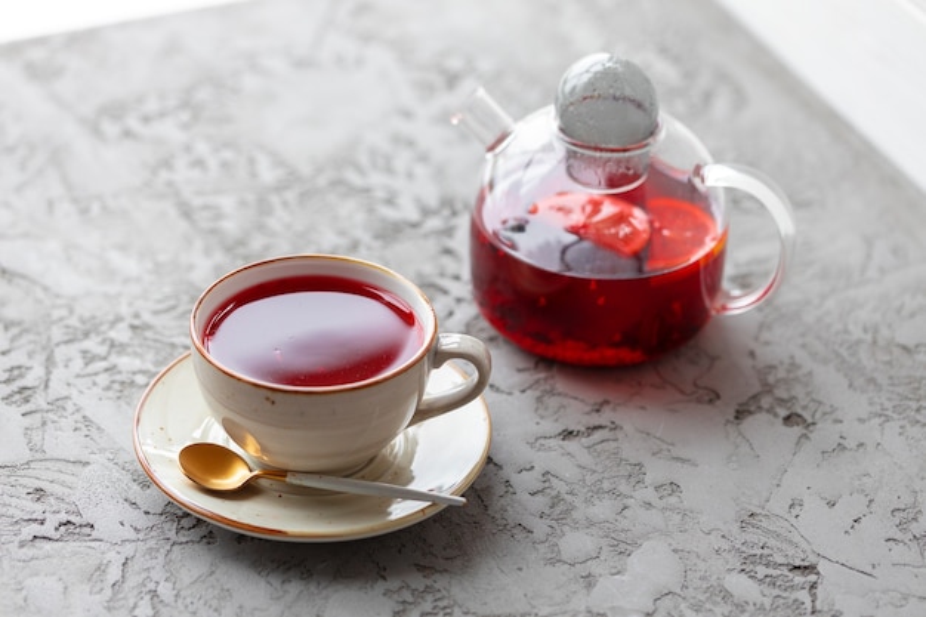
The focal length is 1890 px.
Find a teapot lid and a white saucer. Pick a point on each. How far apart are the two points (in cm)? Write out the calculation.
Teapot lid: pixel (607, 104), depth ~ 91.5 cm
White saucer: pixel (303, 508), depth ~ 84.1 cm
Difference across the image ~ 23.5 cm
Depth difference = 91.5 - 84.1 = 7.4 cm
Total distance = sqrt(difference across the image**2 + depth difference**2) = sqrt(23.5**2 + 7.4**2) = 24.6 cm
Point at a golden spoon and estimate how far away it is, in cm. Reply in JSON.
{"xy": [238, 475], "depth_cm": 84.8}
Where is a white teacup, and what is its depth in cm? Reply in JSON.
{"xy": [326, 406], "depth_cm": 80.9}
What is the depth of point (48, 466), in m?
0.890
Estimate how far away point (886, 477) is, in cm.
90.8
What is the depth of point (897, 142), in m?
1.176
